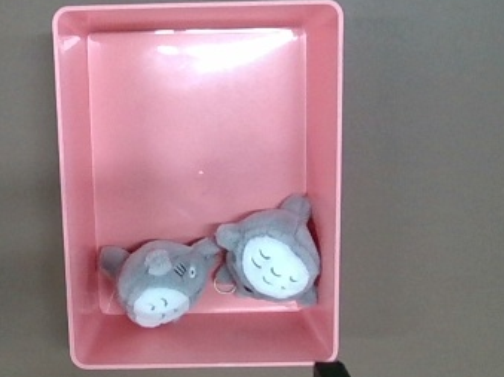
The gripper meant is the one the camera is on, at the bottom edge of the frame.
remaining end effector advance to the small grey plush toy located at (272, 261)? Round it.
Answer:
Roughly 36 centimetres
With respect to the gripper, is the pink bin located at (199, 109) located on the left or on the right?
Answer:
Right
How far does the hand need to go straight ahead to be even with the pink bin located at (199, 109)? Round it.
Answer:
Roughly 43 centimetres
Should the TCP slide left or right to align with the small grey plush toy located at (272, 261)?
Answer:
Right
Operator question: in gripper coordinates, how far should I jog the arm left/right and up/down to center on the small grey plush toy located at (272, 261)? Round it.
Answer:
10 centimetres to the right and 7 centimetres down
